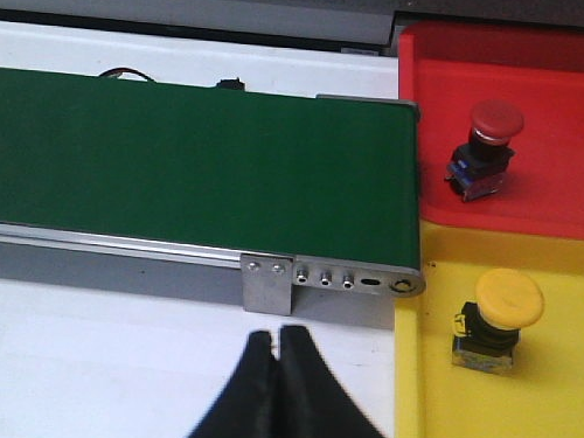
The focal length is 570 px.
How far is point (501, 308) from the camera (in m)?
0.323
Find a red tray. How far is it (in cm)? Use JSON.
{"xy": [577, 182], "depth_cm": 47.7}
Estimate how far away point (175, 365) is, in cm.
38.0
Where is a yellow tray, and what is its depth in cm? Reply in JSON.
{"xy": [551, 435], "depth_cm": 35.1}
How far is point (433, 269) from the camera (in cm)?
42.6
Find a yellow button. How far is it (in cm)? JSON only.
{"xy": [509, 300], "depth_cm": 32.5}
